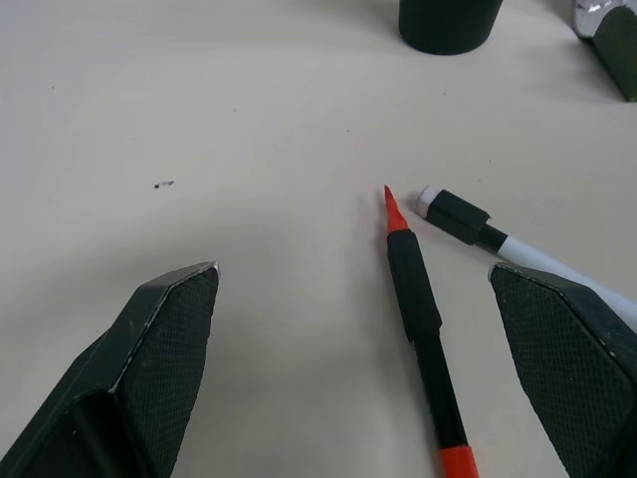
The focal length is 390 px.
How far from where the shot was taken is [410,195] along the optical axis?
18.5 cm

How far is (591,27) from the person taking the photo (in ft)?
0.817

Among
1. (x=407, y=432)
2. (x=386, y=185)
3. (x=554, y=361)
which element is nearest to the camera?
(x=554, y=361)

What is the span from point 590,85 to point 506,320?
0.199 metres

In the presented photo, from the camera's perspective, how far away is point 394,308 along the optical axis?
156 millimetres

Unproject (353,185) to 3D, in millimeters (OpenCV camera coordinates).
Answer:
(17, -27, 191)

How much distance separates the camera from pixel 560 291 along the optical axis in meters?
0.074

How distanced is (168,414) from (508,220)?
0.518 feet

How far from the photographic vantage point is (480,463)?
0.406ft

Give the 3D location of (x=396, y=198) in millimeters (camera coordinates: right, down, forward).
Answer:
(37, -20, 185)

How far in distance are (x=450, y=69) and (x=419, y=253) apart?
5.44 inches

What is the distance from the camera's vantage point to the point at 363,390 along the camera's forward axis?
13.8 cm

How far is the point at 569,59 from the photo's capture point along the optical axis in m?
0.234

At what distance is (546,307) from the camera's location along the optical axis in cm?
7.7

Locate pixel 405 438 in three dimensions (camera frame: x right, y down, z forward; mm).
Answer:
(29, 66, 130)

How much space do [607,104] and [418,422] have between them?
0.658 feet

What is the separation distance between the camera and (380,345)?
148mm

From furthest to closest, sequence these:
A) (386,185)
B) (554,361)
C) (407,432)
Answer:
1. (386,185)
2. (407,432)
3. (554,361)

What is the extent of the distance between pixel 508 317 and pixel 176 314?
76 millimetres

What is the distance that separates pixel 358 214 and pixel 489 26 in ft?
0.512

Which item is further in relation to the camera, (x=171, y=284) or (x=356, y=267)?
(x=356, y=267)

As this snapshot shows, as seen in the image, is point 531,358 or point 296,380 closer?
point 531,358

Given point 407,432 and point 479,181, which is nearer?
point 407,432
